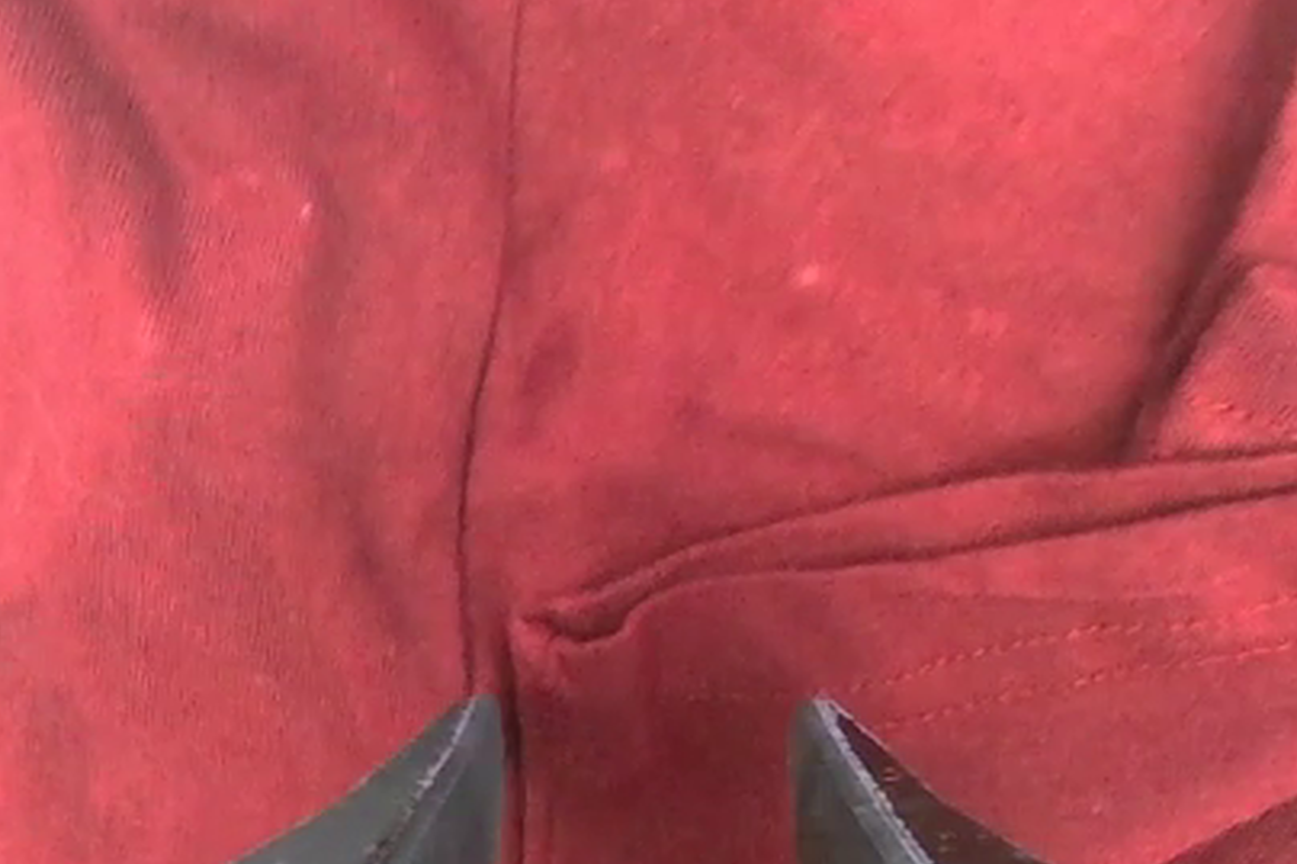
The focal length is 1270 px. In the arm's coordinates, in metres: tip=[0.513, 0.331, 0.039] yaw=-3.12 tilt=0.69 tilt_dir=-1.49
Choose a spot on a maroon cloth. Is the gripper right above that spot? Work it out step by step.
Maroon cloth: at (1003, 268)
Going straight down, the gripper lands at: (648, 701)
Error right in the image ≈ 0.042 m
Error up in the image ≈ 0.054 m
Image right, in the arm's axes = (cos(yaw), sin(yaw)) = (cos(-3.12), sin(-3.12)) = (-1.000, -0.022)
Image up, in the arm's axes = (-sin(yaw), cos(yaw)) = (0.022, -1.000)
Move = error right × image right + error up × image up = 0.042 × (-1.000, -0.022) + 0.054 × (0.022, -1.000) = (-0.041, -0.055) m
Goal = tip + move = (0.513, 0.331) + (-0.041, -0.055) = (0.472, 0.276) m
Length of the move = √((-0.041)² + (-0.055)²) = 0.069 m
Lined up (within 0.02 m)? 0.069 ≥ 0.02, so no
